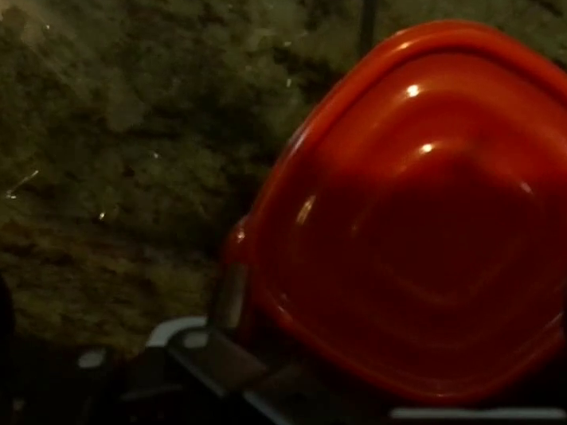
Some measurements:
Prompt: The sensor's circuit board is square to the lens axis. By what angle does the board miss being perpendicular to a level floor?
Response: 65 degrees

